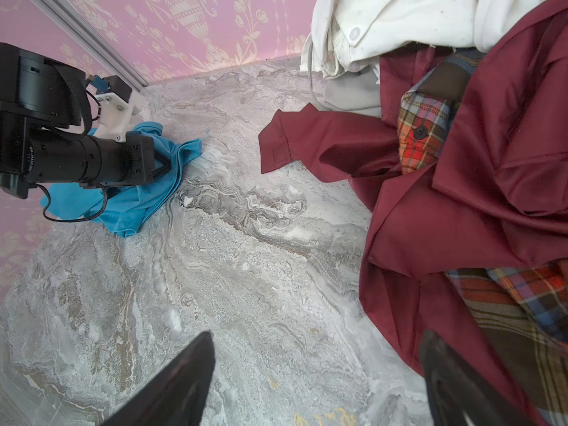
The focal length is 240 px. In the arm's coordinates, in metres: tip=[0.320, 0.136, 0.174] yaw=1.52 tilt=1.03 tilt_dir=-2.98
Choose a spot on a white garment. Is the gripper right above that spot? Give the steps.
White garment: pixel (359, 30)
Spot straight below the gripper: (369, 351)
Error right in the image: about 0.038 m (measured parallel to the ground, though from here the point appears left of the landing spot)
Error up in the image: about 0.249 m
Image right, in the arm's axes = (cos(yaw), sin(yaw)) = (cos(1.52), sin(1.52)) = (0.051, 0.999)
Image up, in the arm's axes = (-sin(yaw), cos(yaw)) = (-0.999, 0.051)
Move = error right * image right + error up * image up = 0.038 * (0.051, 0.999) + 0.249 * (-0.999, 0.051) = (-0.247, 0.051) m
Goal = tip + move = (0.320, 0.136) + (-0.247, 0.051) = (0.073, 0.187) m
Length of the move = sqrt((-0.247)^2 + 0.051^2) = 0.252 m
Lined up (within 0.02 m)? 0.252 >= 0.02, so no
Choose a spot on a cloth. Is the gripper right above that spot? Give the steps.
Cloth: pixel (134, 205)
Spot straight below the gripper: (369, 351)
Error right in the image: about -0.348 m
Error up in the image: about 0.196 m
Image right, in the arm's axes = (cos(yaw), sin(yaw)) = (cos(1.52), sin(1.52)) = (0.051, 0.999)
Image up, in the arm's axes = (-sin(yaw), cos(yaw)) = (-0.999, 0.051)
Move = error right * image right + error up * image up = -0.348 * (0.051, 0.999) + 0.196 * (-0.999, 0.051) = (-0.214, -0.338) m
Goal = tip + move = (0.320, 0.136) + (-0.214, -0.338) = (0.106, -0.202) m
Length of the move = sqrt((-0.214)^2 + (-0.338)^2) = 0.400 m
Lined up (within 0.02 m)? 0.400 >= 0.02, so no
